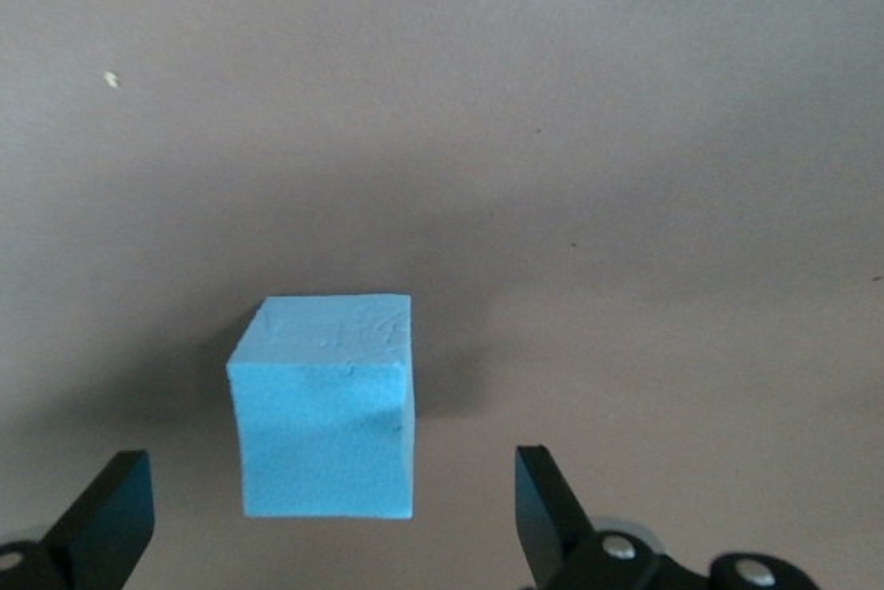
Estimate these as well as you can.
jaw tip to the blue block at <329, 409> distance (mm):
25
